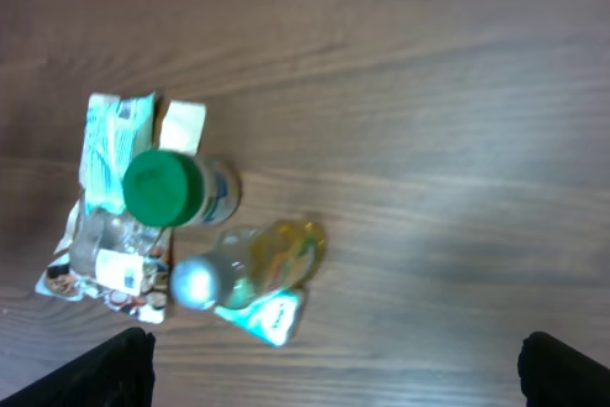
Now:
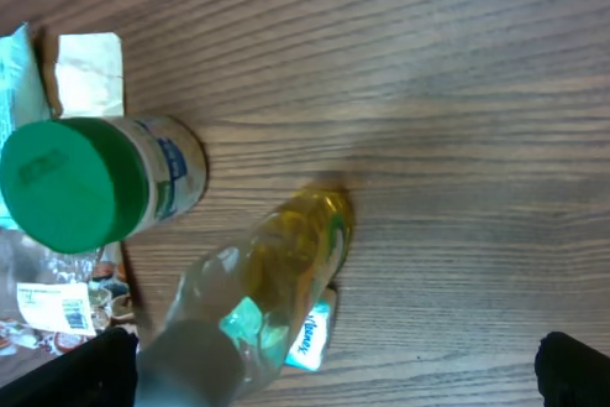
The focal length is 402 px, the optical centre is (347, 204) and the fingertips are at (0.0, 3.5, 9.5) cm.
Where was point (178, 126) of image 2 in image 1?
[228, 168]
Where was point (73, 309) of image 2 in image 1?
[130, 274]
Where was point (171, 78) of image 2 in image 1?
[231, 138]
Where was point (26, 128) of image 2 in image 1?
[147, 152]
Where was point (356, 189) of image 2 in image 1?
[329, 227]
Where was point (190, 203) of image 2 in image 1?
[224, 216]
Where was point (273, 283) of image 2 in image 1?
[261, 254]
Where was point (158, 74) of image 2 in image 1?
[224, 135]
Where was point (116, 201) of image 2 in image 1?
[185, 201]
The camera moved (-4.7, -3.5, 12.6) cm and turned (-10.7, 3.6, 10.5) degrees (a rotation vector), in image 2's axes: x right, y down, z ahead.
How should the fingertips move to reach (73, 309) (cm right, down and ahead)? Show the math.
In image 1: (130, 274)
Lens distortion: small
Corrected for the turn = (130, 274) rotated by (10.7, -3.6, -10.5) degrees = (112, 241)
Disparity in y = 241 - 309 = -68 px
Pixels from centre = 241 - 204 = 37 px
Depth = (focal length · move down - pixels from centre · move ahead) / disparity = (402 · (-3.5) - 37 · 12.6) / (-68) = (-1407 - 466.2) / (-68) = -1873.2 / (-68) = 27.5 cm
Right of the camera ≈ -18.9 cm
Down from the camera ≈ 7.3 cm
Offset = (right, down, depth) - fingertips = (-18.9, 7.3, 27.5) - (0.0, 3.5, 9.5) = (-18.9, 3.8, 18.0) cm
Is that point where the fingertips would close? no
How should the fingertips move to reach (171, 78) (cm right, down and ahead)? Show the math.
In image 1: (231, 138)
Lens distortion: small
Corrected for the turn = (231, 138) rotated by (10.7, -3.6, -10.5) degrees = (179, 82)
Disparity in x = 179 - 171 = 8 px, too small to triangulate
Depth by eye ≈ 25.5 cm
Right of the camera ≈ -11.3 cm
Down from the camera ≈ -8.1 cm
Offset = (right, down, depth) - fingertips = (-11.3, -8.1, 25.5) - (0.0, 3.5, 9.5) = (-11.3, -11.6, 16.0) cm
Is that point where the fingertips would close? no
